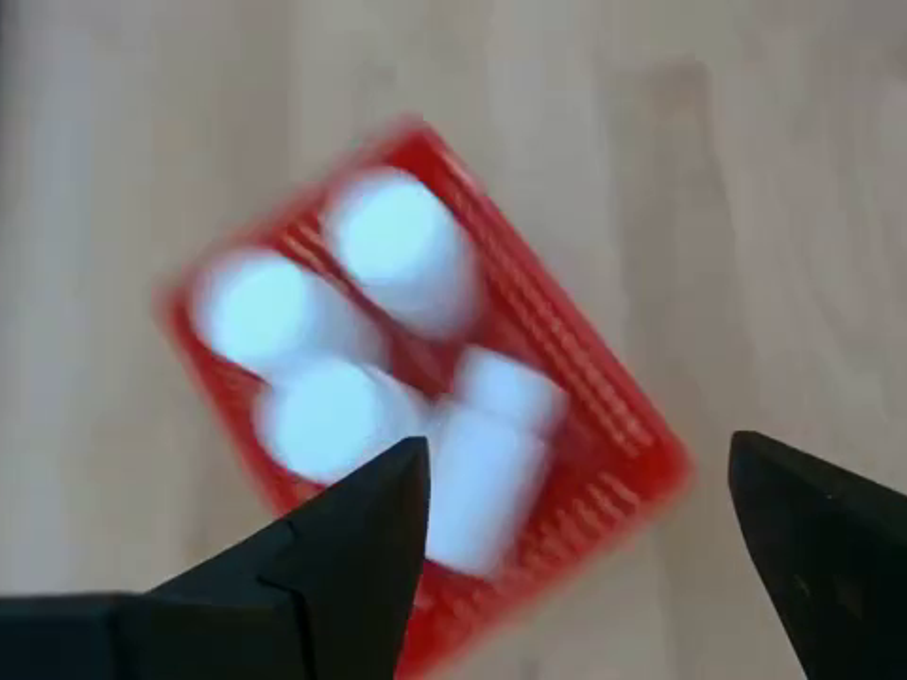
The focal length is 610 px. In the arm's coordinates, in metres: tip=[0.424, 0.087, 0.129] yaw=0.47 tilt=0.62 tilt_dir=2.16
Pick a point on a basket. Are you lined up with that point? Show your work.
Basket: at (618, 425)
Where the gripper would land if it went straight down: (576, 482)
Gap right in the picture ~ 0.014 m
Gap up in the picture ~ 0.017 m
Picture right, in the arm's axes = (cos(yaw), sin(yaw)) = (cos(0.47), sin(0.47)) = (0.892, 0.453)
Picture up, in the arm's axes = (-sin(yaw), cos(yaw)) = (-0.453, 0.892)
Move = gap right * picture right + gap up * picture up = 0.014 * (0.892, 0.453) + 0.017 * (-0.453, 0.892) = (0.005, 0.022) m
New position = tip + move = (0.424, 0.087) + (0.005, 0.022) = (0.429, 0.109) m
Length of the move = sqrt(0.005**2 + 0.022**2) = 0.023 m
Lined up (within 0.02 m)? 0.023 >= 0.02, so no
